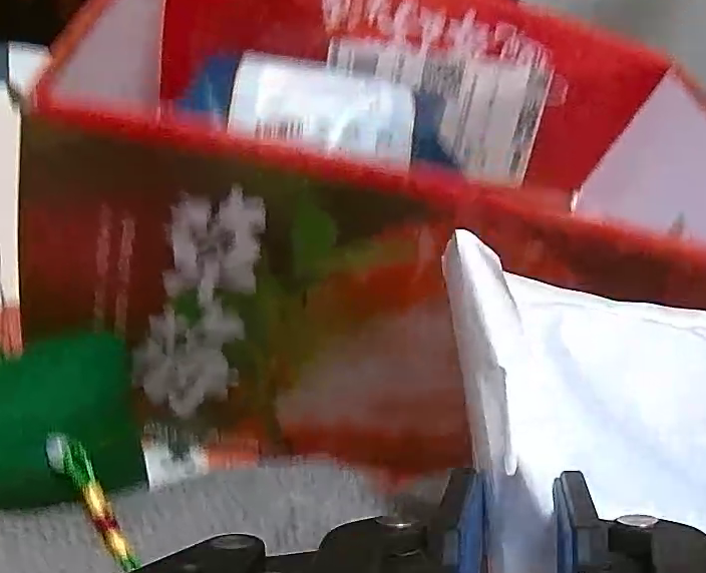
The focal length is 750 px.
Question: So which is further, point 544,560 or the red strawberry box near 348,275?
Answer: The red strawberry box near 348,275.

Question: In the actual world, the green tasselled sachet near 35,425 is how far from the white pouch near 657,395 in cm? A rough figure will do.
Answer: 17 cm.

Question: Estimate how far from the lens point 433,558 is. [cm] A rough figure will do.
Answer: 10 cm.

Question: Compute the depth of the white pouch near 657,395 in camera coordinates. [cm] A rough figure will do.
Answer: 19 cm.

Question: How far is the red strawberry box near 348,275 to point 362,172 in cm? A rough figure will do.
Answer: 3 cm.

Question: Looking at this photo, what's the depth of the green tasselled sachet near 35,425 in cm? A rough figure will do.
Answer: 19 cm.

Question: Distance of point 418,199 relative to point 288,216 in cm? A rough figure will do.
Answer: 4 cm.

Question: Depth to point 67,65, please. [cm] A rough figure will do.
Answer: 21 cm.

